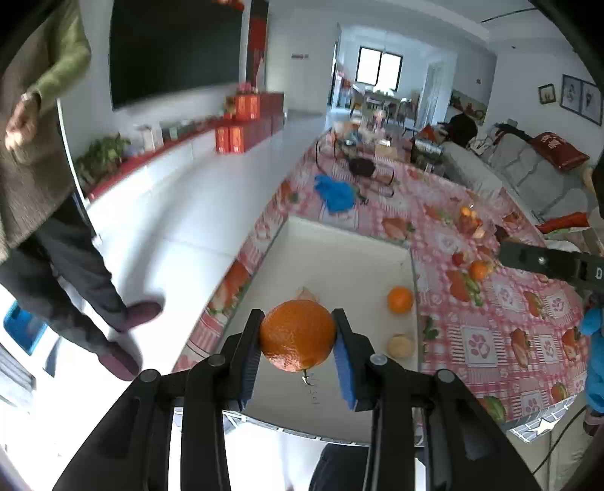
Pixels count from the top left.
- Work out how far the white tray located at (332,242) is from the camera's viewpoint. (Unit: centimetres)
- 37 centimetres
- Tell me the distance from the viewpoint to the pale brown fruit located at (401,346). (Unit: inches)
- 9 inches
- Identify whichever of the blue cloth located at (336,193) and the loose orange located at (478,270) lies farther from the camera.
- the blue cloth
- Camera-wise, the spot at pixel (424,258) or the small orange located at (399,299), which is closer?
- the small orange located at (399,299)
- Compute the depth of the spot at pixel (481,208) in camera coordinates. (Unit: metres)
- 0.59 metres
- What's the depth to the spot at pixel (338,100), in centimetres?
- 467 centimetres
